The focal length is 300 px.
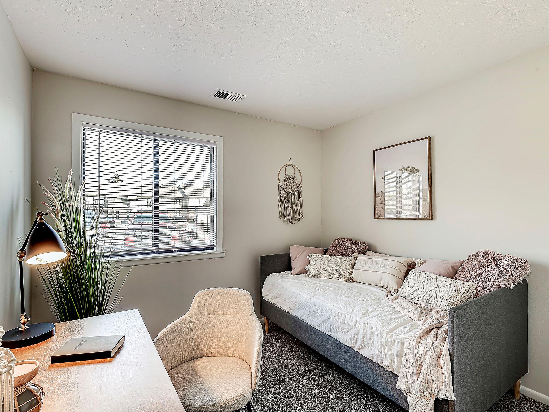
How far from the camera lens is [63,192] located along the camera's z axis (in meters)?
2.50

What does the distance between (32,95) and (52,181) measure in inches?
27.6

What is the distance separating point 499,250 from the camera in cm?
232

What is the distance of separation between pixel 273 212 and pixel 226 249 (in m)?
0.75

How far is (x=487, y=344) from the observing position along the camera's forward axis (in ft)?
5.75

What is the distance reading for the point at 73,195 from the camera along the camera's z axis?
6.98 ft

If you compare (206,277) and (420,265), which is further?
(206,277)

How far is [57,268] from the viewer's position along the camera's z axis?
88.2 inches

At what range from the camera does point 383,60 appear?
2.28 meters

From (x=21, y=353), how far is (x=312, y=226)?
3.23m

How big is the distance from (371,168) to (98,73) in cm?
280

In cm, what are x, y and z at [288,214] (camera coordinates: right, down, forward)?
(18, 11, 382)

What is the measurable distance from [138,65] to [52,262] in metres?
1.59

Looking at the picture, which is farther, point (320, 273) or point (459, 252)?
point (320, 273)

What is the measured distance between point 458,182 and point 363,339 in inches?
63.4

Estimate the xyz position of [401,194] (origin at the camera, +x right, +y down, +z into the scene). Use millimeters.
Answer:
(1313, -124, 3058)

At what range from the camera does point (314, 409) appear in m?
2.01

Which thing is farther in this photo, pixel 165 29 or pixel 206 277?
pixel 206 277

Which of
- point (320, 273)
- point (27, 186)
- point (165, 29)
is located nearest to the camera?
point (165, 29)

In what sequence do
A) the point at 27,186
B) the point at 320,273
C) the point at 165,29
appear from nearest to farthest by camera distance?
the point at 165,29, the point at 27,186, the point at 320,273

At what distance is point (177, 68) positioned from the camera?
2447 millimetres

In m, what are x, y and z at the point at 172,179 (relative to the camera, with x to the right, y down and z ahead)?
(-1.05, -0.28, 3.14)

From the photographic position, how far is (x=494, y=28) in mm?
1878
